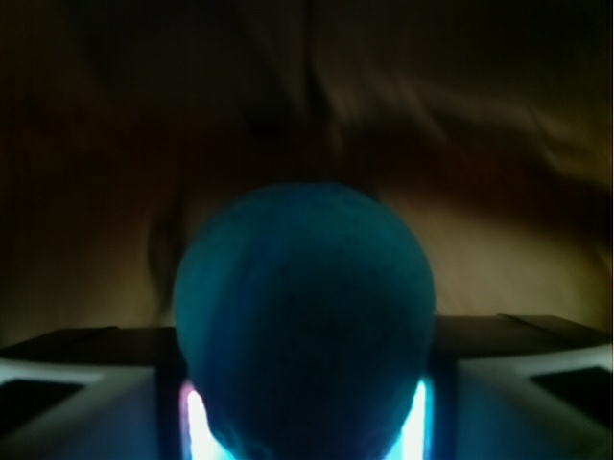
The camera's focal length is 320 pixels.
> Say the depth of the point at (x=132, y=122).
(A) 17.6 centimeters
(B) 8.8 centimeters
(B)
